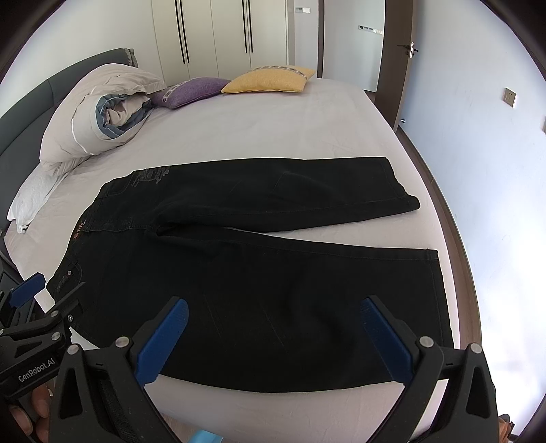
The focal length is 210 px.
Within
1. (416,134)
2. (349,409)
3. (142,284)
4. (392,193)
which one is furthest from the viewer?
(416,134)

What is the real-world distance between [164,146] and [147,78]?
0.641 metres

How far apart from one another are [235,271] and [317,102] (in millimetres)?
747

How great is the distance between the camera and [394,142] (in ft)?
1.782

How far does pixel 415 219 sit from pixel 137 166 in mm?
760

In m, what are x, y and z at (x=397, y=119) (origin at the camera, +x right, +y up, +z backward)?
(1.272, 1.196, -1.673)

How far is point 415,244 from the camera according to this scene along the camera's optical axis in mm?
341

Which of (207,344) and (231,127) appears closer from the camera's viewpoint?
(207,344)

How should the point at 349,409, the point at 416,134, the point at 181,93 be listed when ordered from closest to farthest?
1. the point at 349,409
2. the point at 181,93
3. the point at 416,134

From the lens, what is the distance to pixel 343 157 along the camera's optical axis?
494mm

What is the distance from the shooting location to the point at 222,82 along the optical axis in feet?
2.762

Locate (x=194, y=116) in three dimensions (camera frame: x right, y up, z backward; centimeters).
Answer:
(-31.5, 47.1, -69.5)

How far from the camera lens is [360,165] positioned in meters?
0.467

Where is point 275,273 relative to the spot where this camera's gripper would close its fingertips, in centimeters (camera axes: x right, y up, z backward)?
(0.1, -2.1, -18.9)

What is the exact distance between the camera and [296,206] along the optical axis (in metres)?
0.390

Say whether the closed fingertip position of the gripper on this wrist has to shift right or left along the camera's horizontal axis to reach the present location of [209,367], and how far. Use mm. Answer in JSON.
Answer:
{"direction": "left", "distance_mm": 89}

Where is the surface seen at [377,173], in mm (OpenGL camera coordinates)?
(248, 148, -450)

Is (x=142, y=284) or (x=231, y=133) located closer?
(x=142, y=284)

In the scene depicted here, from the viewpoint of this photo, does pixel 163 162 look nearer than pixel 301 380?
No

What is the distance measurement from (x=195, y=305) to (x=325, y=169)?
1.265ft

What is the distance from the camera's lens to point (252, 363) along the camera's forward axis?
0.242m

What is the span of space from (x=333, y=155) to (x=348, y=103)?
1.476 ft

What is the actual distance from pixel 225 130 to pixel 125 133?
0.455 metres

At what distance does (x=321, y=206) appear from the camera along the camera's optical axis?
15.29 inches

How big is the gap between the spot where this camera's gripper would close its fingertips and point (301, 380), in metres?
0.186

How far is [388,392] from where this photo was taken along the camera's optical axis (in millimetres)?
205

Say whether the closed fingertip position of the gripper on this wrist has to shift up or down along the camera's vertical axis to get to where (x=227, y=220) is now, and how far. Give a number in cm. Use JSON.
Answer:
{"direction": "up", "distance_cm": 6.2}
